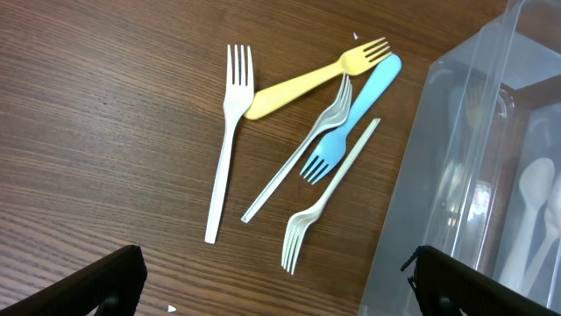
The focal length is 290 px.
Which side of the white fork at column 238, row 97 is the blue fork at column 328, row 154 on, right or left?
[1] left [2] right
2
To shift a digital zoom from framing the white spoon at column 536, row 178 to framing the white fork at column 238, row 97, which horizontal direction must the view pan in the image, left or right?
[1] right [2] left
2
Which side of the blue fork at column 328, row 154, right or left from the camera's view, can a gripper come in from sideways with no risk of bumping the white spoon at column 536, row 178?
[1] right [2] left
2
